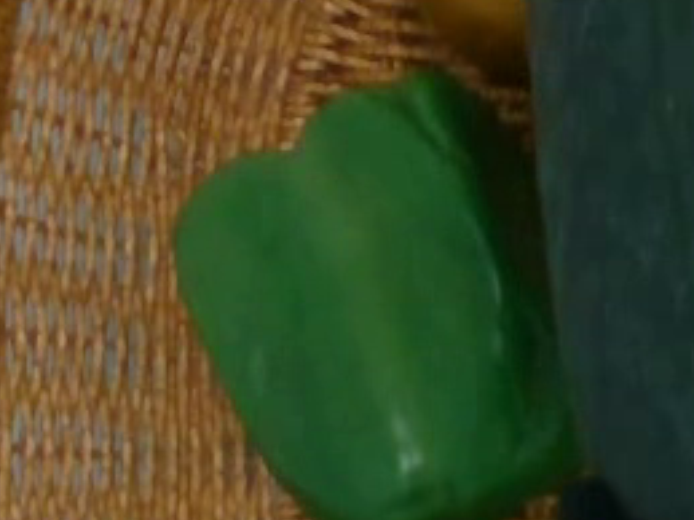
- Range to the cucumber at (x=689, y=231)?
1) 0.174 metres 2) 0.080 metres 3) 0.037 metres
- 1
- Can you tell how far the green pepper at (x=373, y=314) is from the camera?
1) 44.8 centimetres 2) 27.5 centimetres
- 2
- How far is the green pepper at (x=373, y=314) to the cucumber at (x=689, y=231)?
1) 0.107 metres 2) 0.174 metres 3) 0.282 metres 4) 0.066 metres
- 1
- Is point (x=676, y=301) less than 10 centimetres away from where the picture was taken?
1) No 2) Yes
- 1
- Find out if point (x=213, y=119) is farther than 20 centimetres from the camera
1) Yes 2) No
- 1
